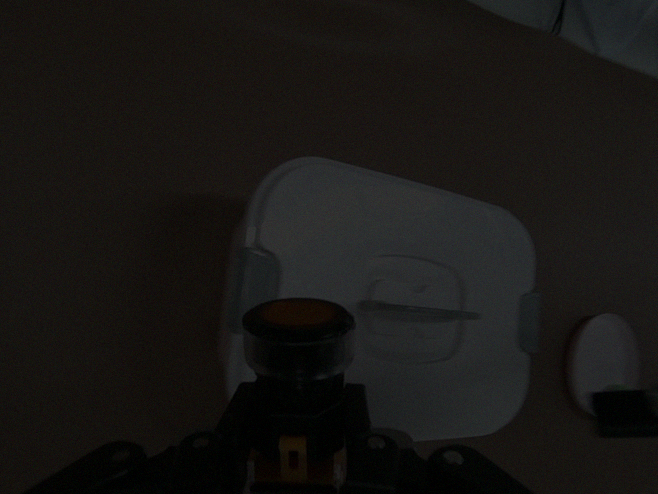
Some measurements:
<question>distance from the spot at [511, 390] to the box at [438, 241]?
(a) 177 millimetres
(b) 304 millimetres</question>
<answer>a</answer>
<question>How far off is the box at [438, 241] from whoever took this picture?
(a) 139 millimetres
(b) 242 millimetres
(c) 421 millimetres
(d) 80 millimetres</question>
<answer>c</answer>
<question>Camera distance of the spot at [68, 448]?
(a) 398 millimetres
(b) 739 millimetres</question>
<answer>a</answer>
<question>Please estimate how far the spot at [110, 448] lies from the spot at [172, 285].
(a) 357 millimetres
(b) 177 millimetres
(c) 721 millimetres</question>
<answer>a</answer>
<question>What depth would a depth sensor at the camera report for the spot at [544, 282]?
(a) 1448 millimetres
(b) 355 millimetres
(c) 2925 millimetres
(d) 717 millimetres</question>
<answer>d</answer>
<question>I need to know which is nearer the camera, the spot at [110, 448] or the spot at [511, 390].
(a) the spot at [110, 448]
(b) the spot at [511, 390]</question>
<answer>a</answer>
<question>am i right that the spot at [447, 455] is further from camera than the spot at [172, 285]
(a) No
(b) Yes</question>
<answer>a</answer>
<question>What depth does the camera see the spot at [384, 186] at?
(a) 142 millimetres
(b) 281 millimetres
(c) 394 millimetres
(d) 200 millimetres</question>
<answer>c</answer>
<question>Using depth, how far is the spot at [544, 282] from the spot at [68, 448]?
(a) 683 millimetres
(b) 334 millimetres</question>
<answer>a</answer>
